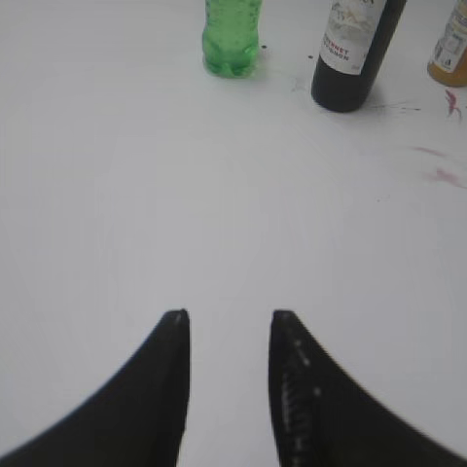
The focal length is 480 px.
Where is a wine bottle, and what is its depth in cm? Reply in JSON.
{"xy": [362, 24], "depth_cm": 40.4}
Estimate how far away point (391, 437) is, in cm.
6.8
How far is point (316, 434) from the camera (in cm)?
6.9
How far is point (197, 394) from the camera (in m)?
0.299
